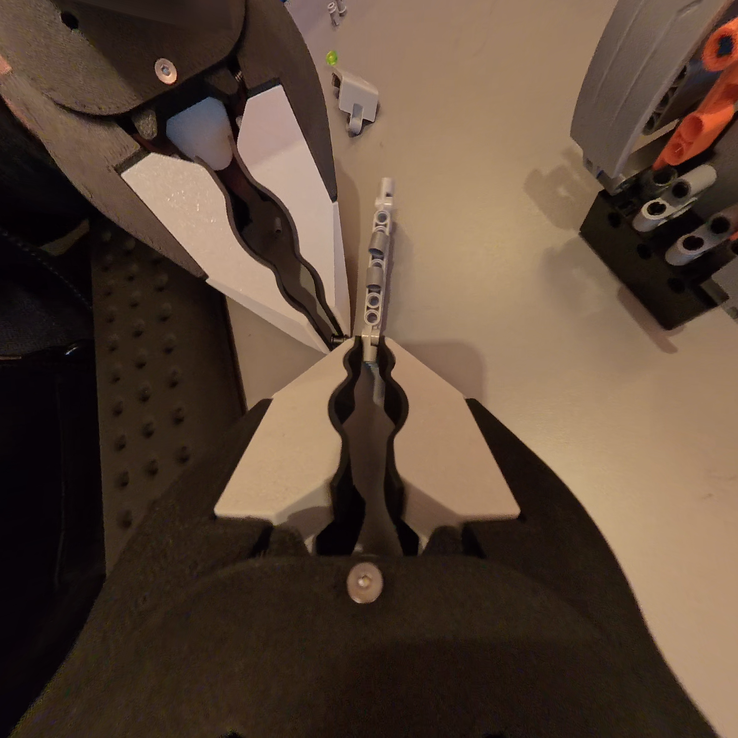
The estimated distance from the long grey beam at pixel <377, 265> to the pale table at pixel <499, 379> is 0.076 m.
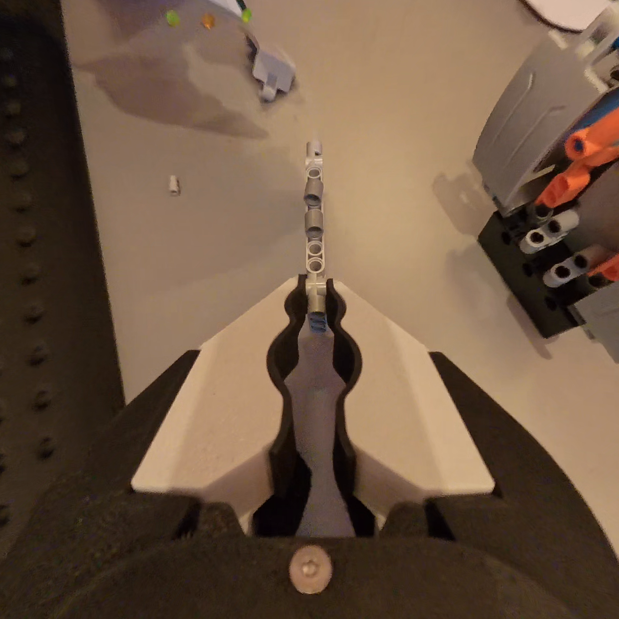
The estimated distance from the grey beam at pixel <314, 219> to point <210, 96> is 0.142 m.
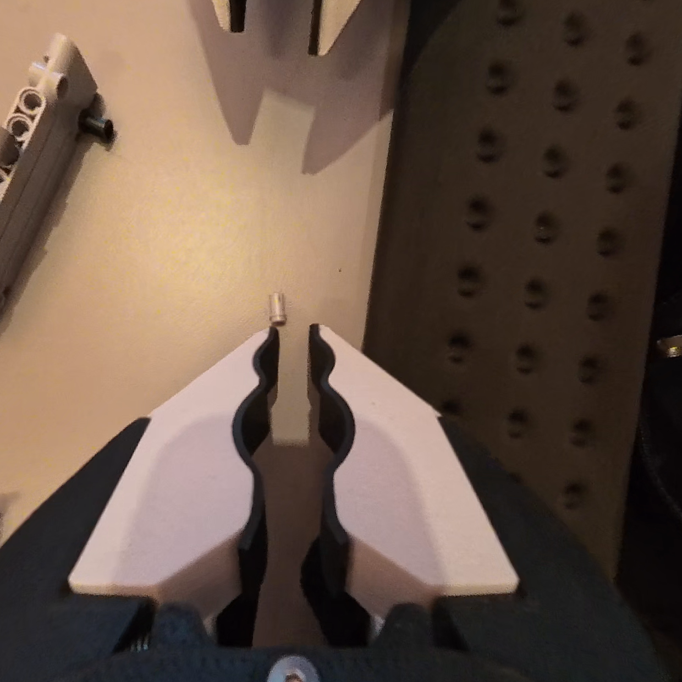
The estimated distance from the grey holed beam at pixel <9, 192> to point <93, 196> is 0.028 m.
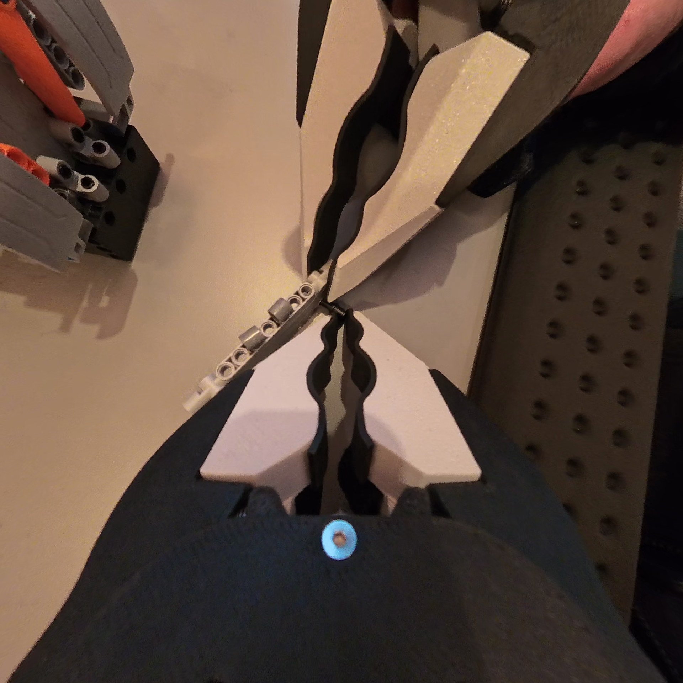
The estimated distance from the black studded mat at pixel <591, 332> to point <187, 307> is 0.212 m.
